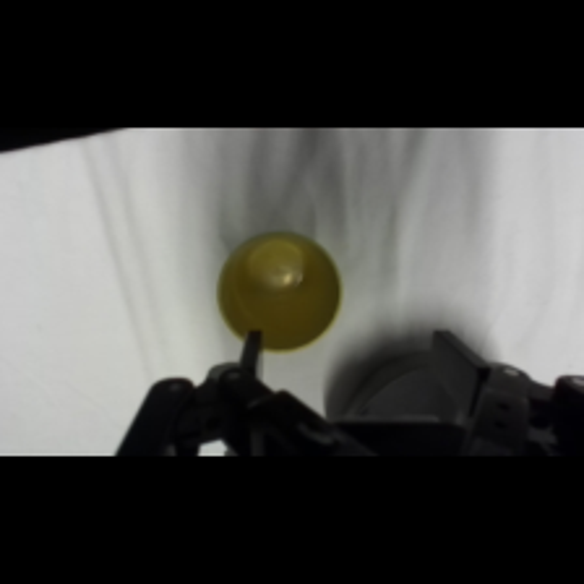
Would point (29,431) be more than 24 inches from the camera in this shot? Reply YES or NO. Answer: NO
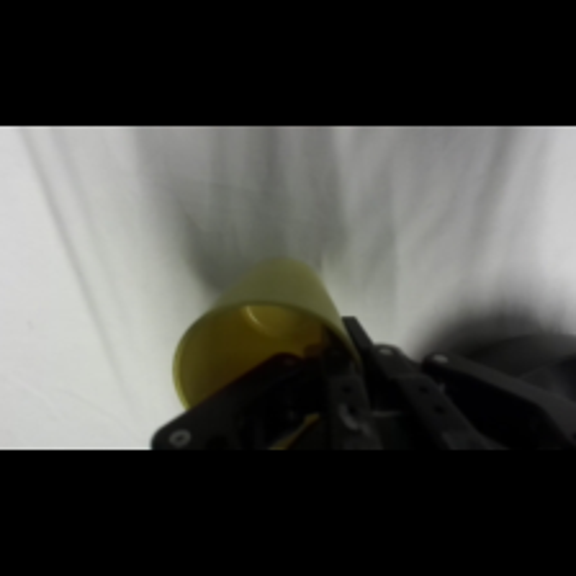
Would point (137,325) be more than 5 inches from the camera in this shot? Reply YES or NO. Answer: YES
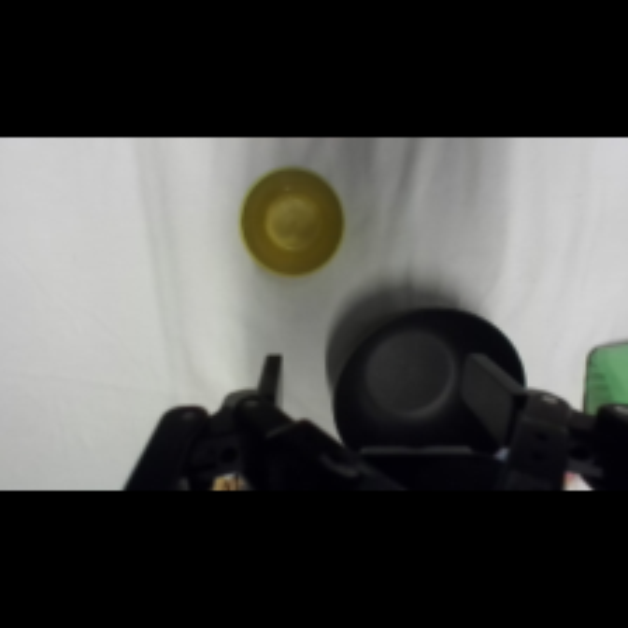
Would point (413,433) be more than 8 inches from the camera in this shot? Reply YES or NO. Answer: YES
